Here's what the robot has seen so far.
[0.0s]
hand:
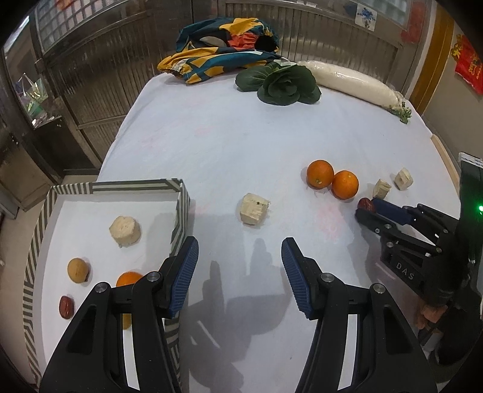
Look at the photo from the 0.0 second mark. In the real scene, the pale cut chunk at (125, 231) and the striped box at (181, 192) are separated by 7.1 centimeters, point to point.
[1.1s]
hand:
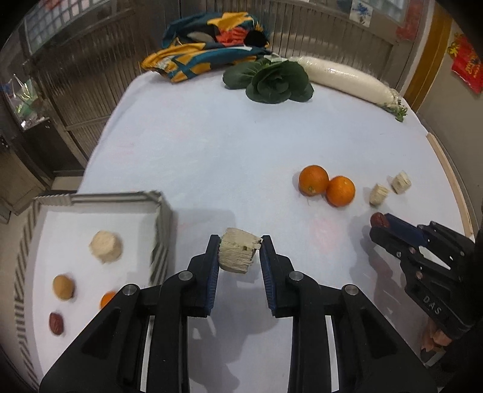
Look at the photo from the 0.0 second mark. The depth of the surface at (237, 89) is 33.3 centimeters.
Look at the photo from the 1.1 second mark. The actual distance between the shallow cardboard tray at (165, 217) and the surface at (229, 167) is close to 9.3 centimeters.
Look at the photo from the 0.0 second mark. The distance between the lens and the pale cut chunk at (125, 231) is 15.7 centimeters.
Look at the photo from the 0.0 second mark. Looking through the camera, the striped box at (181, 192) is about 16.3 centimeters away.
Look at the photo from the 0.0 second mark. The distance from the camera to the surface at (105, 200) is 19.1 centimeters.
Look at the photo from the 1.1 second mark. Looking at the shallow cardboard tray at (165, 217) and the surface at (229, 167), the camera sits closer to the shallow cardboard tray at (165, 217).
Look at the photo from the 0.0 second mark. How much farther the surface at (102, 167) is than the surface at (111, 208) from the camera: 6.6 centimeters.
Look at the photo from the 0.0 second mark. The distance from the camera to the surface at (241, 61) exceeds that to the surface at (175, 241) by 20.5 centimeters.
